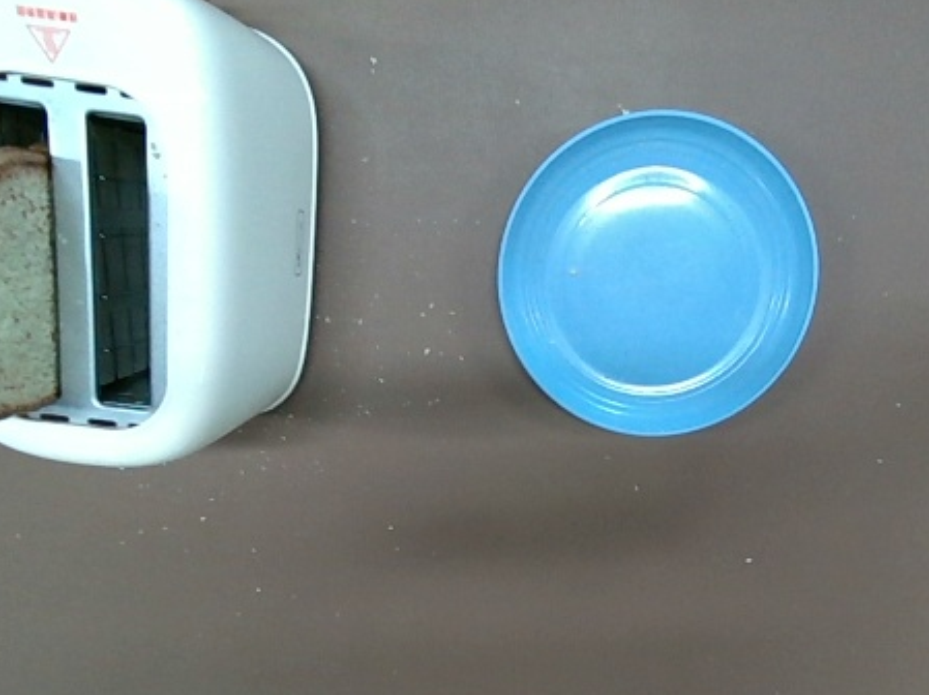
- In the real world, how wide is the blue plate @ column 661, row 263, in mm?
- 198 mm.
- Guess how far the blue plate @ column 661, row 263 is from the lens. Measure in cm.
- 51.0 cm.
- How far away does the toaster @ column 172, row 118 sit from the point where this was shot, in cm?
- 33.9 cm.
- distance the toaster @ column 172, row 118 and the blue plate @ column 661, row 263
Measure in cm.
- 28.8 cm.
